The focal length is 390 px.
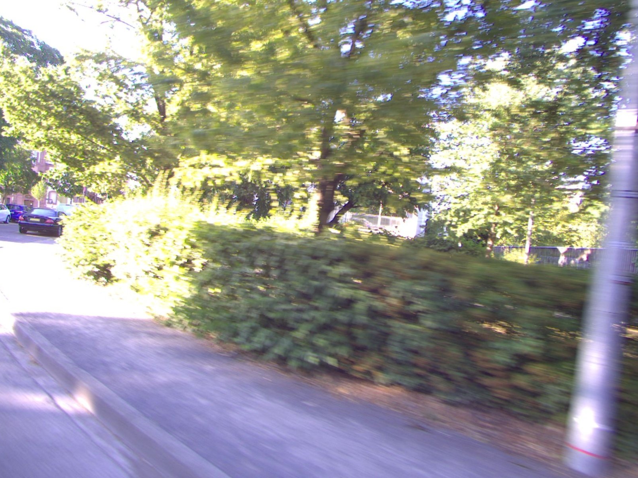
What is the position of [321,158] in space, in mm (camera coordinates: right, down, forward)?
(24, -1019, 5206)

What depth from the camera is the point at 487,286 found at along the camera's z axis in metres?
3.38

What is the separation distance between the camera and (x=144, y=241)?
6.11 meters

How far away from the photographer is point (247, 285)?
14.5ft

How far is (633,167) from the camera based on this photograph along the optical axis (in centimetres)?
272

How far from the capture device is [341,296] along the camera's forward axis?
370 cm

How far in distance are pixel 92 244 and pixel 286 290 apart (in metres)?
5.53

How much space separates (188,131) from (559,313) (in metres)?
3.56

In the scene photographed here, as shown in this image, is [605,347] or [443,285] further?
[443,285]

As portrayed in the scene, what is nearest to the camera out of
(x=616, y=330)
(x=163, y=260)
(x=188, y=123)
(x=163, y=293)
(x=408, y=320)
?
(x=616, y=330)

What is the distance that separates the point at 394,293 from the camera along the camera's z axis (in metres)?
3.57

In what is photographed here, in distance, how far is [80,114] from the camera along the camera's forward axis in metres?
8.26

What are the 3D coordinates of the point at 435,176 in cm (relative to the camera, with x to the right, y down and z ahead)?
(190, -99, 655)

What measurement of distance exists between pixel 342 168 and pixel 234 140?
6.68ft

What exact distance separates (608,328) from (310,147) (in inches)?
125

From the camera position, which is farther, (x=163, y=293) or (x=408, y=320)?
(x=163, y=293)

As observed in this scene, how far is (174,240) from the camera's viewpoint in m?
5.79

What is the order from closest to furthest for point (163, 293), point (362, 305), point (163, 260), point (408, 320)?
point (362, 305) → point (408, 320) → point (163, 293) → point (163, 260)

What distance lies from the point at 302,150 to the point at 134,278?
11.7 ft

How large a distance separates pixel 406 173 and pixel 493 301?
3.80 meters

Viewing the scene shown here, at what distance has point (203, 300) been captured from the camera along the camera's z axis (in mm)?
5679

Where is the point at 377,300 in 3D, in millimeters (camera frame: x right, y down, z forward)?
(535, 539, 3603)
